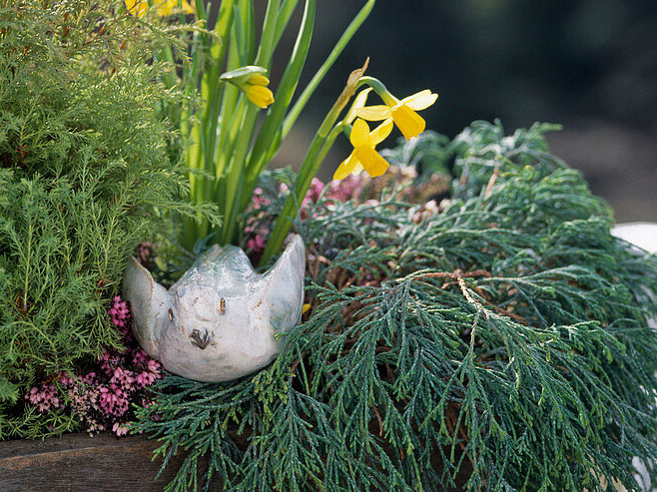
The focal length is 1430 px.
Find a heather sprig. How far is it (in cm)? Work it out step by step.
Position in the image: (102, 383)
Opposite edges: (49, 424), (144, 351)
Apparent size = √((144 − 49)² + (424 − 351)²) = 120 px
Actual size ≈ 6.9 cm
Depth = focal length × actual size / apparent size = 1430 × 6.9 / 120 = 82.2 cm
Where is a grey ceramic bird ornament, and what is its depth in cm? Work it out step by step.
Position in the image: (218, 312)
Opposite edges: (134, 330), (301, 293)
Apparent size = √((301 − 134)² + (330 − 293)²) = 171 px
Actual size ≈ 9.7 cm
Depth = focal length × actual size / apparent size = 1430 × 9.7 / 171 = 81.1 cm
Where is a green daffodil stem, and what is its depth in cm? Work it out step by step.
Position in the image: (311, 165)
Opposite edges: (263, 265), (367, 59)
Apparent size = √((367 − 263)² + (265 − 59)²) = 231 px
Actual size ≈ 14.2 cm
Depth = focal length × actual size / apparent size = 1430 × 14.2 / 231 = 87.9 cm
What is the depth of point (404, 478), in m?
0.818
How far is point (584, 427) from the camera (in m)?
0.817
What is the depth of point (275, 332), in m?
0.815
